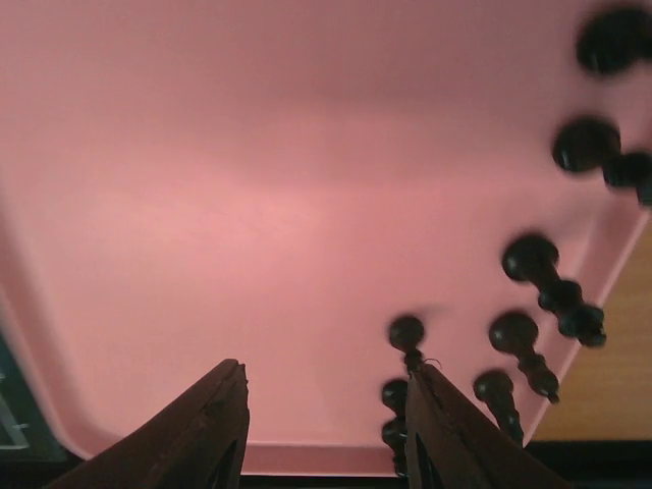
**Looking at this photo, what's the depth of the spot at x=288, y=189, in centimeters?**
13.4 cm.

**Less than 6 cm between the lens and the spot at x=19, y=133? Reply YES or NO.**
NO.

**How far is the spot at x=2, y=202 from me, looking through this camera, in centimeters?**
13.2 cm.

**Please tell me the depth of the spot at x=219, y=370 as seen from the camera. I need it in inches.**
3.3 in.

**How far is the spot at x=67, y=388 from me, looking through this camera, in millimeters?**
176 mm.

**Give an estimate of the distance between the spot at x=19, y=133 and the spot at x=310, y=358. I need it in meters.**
0.132 m.

